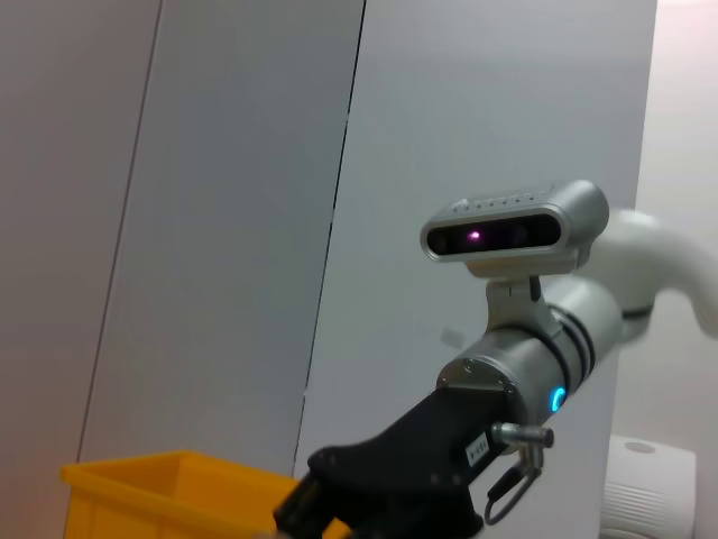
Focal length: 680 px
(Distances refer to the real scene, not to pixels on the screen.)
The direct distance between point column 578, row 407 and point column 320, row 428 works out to 14 inches.
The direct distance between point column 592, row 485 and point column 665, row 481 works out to 80 inches.
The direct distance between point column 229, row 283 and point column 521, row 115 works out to 18 inches.
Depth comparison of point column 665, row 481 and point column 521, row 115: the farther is point column 665, row 481.
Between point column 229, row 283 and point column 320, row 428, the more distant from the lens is point column 320, row 428.
